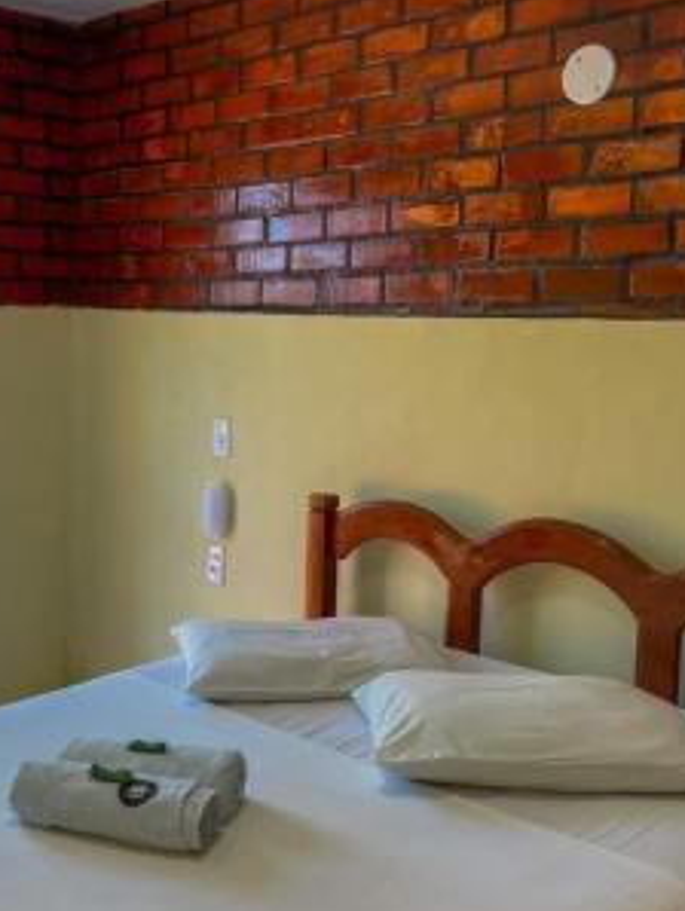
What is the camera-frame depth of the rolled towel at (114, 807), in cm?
181.4
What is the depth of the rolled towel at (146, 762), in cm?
194.8
